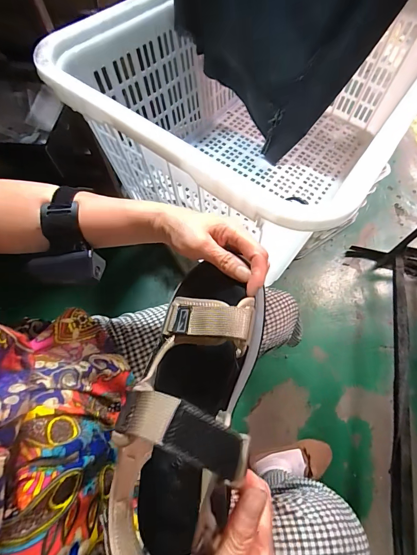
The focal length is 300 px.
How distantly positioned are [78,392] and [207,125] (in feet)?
2.654

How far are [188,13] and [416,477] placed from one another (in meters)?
1.307

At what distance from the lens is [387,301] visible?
3.320 ft

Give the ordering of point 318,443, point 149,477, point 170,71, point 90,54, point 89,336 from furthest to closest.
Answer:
point 318,443, point 170,71, point 90,54, point 89,336, point 149,477

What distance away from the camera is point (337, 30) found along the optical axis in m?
0.488

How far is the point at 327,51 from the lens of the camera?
1.731 feet

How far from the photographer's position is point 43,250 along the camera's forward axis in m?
0.344

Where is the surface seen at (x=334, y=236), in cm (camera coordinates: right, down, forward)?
(48.2, -16.6, 108.1)

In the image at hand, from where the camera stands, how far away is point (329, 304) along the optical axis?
1.003m

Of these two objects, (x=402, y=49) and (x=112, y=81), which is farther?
(x=402, y=49)

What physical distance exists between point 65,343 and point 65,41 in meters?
0.502

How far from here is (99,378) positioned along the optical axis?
40.2 cm

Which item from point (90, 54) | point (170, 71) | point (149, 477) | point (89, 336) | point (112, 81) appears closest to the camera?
point (149, 477)

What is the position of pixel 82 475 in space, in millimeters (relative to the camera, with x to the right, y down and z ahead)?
(-113, 178, 326)

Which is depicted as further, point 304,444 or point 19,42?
point 304,444

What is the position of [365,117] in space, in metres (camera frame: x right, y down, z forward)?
(0.510, -0.524, 0.856)

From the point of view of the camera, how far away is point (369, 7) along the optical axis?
437mm

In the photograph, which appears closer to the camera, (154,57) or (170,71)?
(154,57)

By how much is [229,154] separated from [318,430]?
0.845 meters

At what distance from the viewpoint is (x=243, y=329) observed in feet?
0.868

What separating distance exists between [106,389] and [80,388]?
36mm

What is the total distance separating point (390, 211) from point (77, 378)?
120.8cm

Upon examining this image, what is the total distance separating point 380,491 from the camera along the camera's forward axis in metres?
0.850
